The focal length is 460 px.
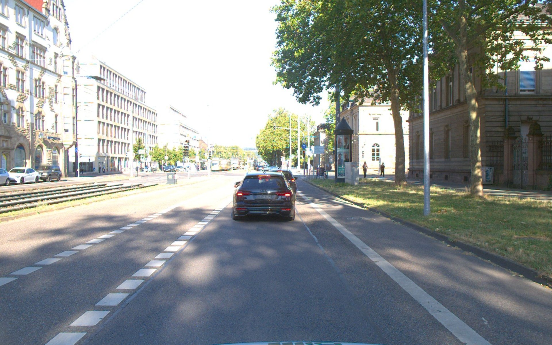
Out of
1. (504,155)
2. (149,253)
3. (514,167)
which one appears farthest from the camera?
(514,167)

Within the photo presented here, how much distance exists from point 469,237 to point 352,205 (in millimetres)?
10139

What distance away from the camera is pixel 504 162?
27.2 meters

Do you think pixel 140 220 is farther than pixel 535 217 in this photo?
Yes

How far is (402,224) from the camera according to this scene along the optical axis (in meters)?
13.0

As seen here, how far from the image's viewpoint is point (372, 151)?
78.2 metres

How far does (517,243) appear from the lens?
28.2ft

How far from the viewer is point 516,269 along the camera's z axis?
7272 mm

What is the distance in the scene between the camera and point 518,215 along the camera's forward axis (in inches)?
474

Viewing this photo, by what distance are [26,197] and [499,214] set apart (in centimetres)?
2214

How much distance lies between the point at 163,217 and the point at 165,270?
25.1 ft

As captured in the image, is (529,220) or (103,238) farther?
(529,220)

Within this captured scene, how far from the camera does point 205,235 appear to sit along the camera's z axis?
10.8m

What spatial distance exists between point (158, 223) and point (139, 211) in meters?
3.57

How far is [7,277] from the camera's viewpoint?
21.1 ft

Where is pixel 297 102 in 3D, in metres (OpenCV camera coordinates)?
(1.17, -4.43, 31.96)

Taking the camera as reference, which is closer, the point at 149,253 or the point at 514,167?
the point at 149,253

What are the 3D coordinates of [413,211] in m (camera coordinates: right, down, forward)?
(4.09, 1.23, 14.27)

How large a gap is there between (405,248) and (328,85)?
21.0 m

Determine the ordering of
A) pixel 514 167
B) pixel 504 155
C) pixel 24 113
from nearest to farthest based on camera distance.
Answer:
pixel 504 155, pixel 514 167, pixel 24 113

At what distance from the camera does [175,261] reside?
7.65 m

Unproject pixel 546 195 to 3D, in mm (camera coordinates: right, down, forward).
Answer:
(10815, 1006, 18854)

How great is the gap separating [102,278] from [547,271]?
20.5 ft
